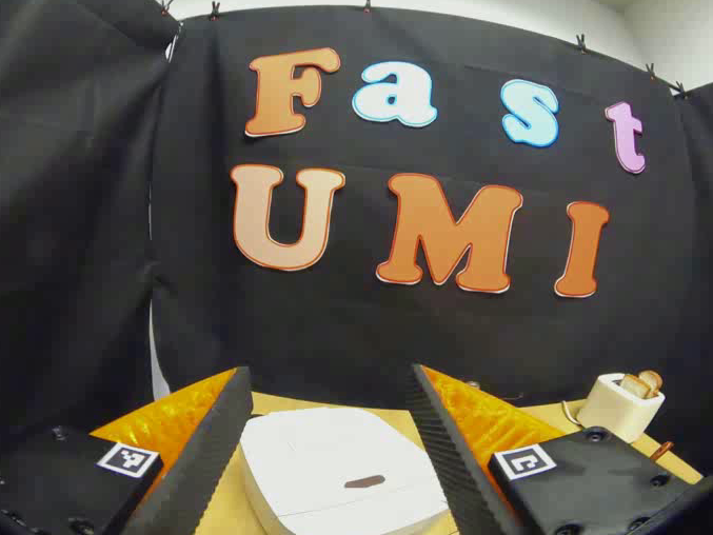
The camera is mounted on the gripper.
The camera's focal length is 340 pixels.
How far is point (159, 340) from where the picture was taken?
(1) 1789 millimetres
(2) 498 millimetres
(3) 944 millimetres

(3) 944 millimetres

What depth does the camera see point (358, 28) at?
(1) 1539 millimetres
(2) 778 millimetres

(2) 778 millimetres

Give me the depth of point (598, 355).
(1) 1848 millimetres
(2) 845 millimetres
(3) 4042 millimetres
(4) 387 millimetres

(2) 845 millimetres

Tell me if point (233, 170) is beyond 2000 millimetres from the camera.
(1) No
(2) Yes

(1) No

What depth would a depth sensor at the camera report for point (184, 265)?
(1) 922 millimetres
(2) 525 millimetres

(1) 922 millimetres

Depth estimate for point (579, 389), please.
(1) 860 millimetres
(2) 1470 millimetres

(1) 860 millimetres

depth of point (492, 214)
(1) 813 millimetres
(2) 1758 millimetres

(1) 813 millimetres

